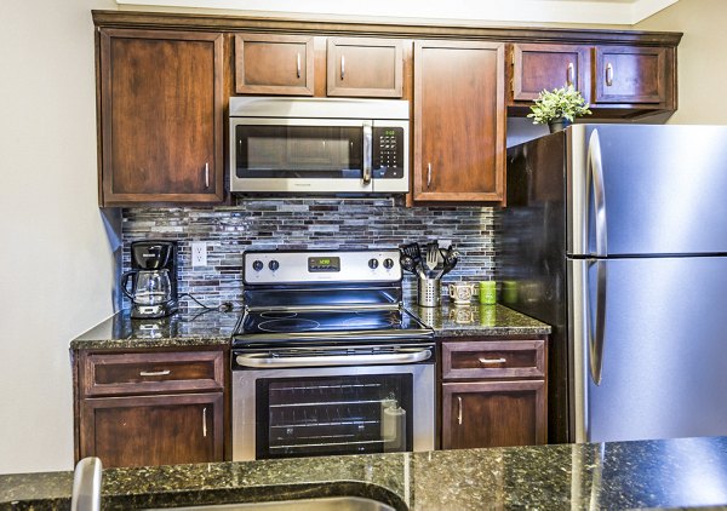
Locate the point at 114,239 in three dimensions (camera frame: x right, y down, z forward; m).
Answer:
(-1.21, -0.08, 2.44)

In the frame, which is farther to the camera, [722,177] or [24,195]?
[722,177]

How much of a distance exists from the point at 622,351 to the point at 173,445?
5.85ft

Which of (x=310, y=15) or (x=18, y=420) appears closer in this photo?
(x=18, y=420)

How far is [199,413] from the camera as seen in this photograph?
6.46ft

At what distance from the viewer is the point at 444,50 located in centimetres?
238

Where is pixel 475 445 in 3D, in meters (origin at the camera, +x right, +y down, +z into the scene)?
(0.47, 0.79, 2.09)

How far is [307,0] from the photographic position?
8.74ft

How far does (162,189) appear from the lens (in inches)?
89.9

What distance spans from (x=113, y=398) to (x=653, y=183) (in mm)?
2243

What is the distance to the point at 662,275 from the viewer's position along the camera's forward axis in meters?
1.96

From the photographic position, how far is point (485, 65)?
7.89 ft

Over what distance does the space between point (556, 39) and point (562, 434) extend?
72.0 inches

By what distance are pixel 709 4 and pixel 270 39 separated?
2053 millimetres

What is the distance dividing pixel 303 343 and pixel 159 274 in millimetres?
877

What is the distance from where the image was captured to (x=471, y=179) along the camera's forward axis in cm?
242

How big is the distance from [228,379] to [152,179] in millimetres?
983

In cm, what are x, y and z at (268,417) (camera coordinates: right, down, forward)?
(-37, 64, 197)

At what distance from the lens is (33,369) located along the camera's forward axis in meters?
1.61

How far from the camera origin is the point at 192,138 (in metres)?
2.28

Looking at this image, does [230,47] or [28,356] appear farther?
[230,47]

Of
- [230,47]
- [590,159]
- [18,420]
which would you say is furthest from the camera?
[230,47]

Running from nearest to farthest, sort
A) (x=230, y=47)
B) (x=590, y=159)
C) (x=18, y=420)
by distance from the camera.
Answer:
(x=18, y=420)
(x=590, y=159)
(x=230, y=47)
